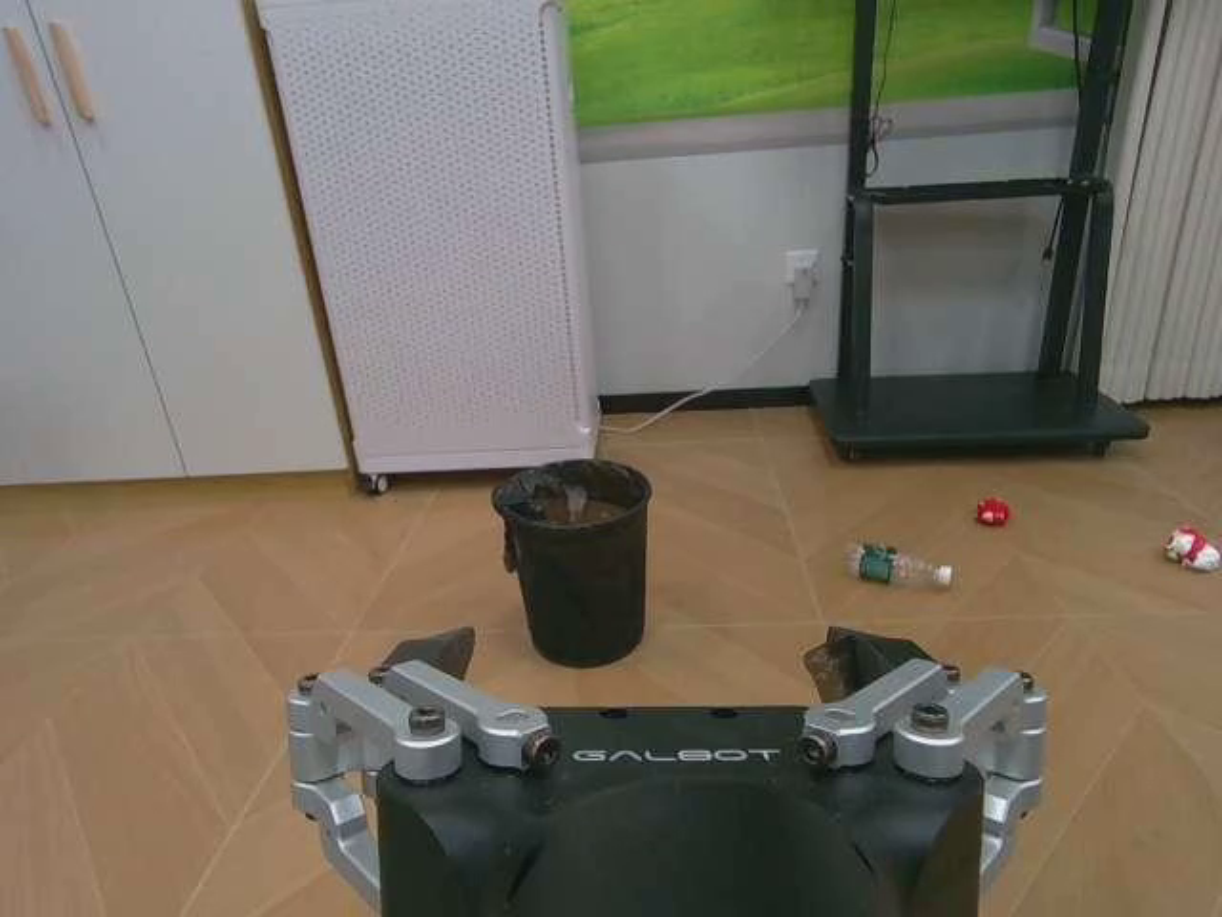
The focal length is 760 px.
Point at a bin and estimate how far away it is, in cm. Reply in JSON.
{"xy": [573, 562], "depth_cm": 108.2}
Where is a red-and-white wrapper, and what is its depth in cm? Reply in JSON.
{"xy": [1192, 549], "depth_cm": 129.3}
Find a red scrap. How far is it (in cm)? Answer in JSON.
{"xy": [993, 511], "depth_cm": 147.6}
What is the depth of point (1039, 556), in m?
1.375
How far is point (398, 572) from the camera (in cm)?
147.6
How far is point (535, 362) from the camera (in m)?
1.642
